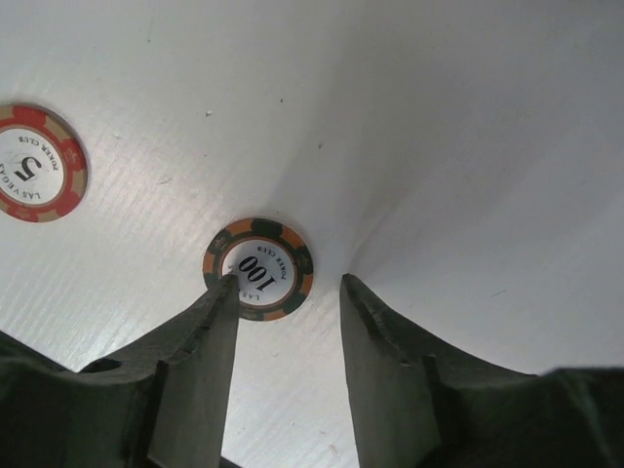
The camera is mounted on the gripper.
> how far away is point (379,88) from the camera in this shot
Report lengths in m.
Approximately 0.131 m.
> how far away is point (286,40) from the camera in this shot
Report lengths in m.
Approximately 0.126 m.
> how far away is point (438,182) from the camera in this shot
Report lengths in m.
Approximately 0.141 m.
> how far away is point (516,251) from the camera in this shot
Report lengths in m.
Approximately 0.149 m.
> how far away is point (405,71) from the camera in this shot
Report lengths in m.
Approximately 0.129 m.
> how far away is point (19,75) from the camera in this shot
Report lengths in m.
Approximately 0.130 m.
